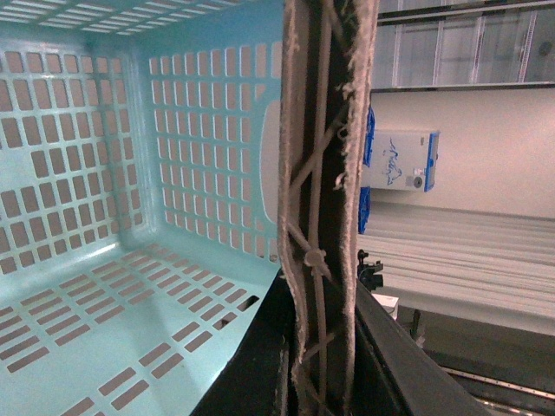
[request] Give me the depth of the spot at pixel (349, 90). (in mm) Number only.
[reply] 71
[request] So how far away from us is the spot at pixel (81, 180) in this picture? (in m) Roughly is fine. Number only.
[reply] 0.31
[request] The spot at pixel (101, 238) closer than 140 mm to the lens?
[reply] no
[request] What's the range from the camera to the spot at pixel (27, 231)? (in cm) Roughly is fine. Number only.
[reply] 29
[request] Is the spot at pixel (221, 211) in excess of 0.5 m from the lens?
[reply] no
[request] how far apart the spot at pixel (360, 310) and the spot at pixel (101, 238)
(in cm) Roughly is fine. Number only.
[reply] 34
